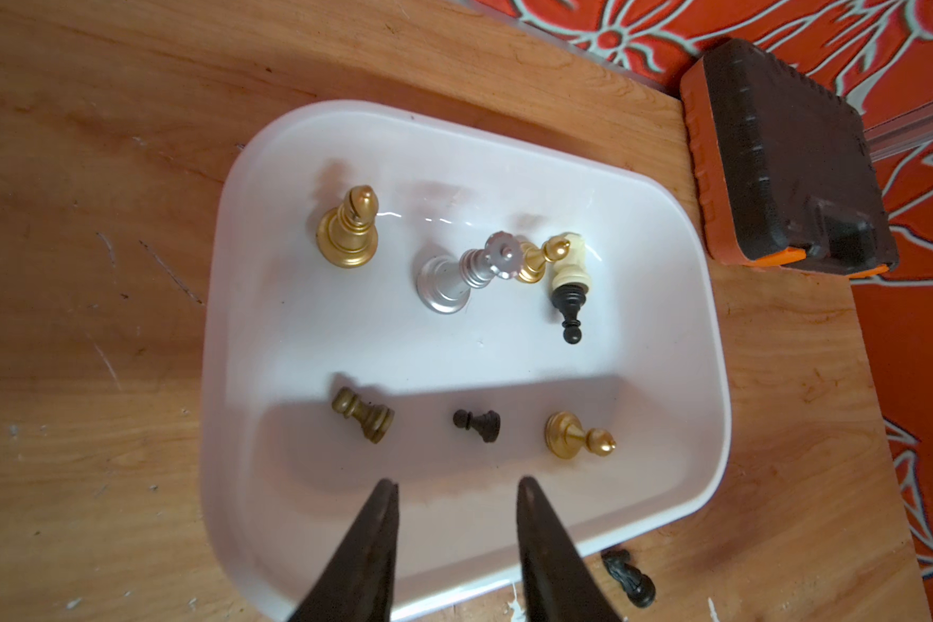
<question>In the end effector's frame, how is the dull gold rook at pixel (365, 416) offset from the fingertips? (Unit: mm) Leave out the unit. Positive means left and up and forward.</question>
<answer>41, -34, 61</answer>
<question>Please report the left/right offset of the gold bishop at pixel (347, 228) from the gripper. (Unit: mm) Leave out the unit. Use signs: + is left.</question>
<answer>46</answer>
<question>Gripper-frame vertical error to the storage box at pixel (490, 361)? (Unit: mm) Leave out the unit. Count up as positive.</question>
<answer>-39</answer>
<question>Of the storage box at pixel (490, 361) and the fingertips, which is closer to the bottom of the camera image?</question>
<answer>the fingertips</answer>
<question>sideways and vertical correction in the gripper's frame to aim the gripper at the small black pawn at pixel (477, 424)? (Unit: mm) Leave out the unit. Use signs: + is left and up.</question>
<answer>-12, -55</answer>
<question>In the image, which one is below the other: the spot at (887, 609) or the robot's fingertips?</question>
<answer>the spot at (887, 609)</answer>
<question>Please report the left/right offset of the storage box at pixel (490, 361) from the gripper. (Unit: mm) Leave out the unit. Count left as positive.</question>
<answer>-21</answer>
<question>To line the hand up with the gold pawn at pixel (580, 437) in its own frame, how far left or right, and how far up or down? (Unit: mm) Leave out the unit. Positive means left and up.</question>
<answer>-72, -74</answer>
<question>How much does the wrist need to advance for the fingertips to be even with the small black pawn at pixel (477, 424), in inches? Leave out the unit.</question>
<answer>3.0</answer>
